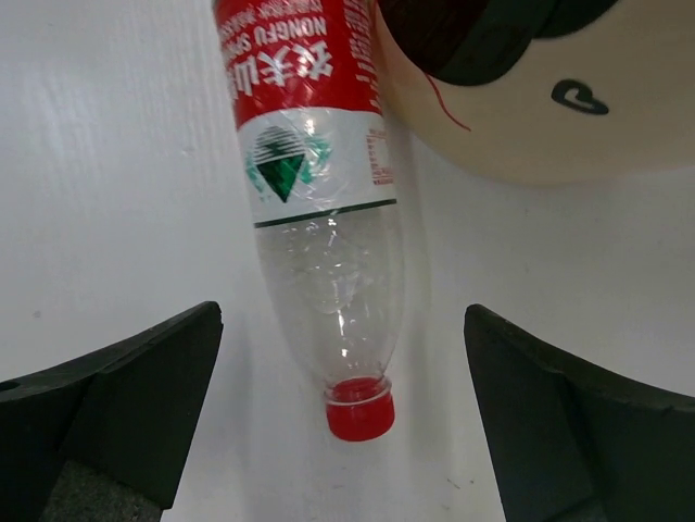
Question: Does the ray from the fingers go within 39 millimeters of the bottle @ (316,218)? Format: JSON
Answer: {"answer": true}

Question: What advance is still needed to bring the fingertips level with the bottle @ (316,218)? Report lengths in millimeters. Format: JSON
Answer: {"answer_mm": 32}

